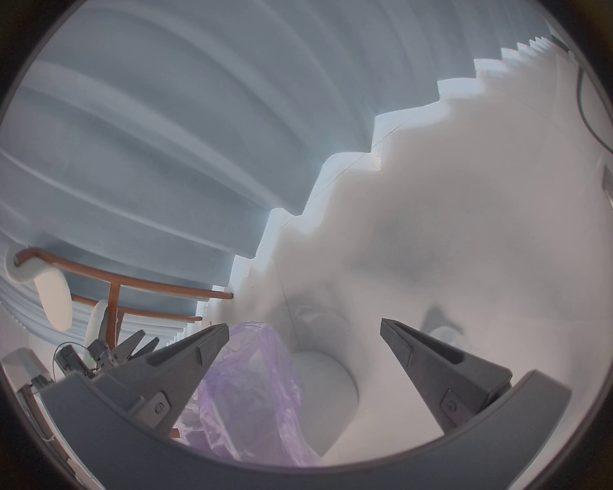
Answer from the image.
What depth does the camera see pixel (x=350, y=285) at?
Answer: 31.2 cm
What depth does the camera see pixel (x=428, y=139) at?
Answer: 27.5 cm
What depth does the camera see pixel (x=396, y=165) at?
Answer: 31.6 cm
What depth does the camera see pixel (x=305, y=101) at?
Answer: 25.4 cm
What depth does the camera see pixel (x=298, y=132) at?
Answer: 32.7 cm
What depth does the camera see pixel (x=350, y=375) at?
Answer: 25.0 cm
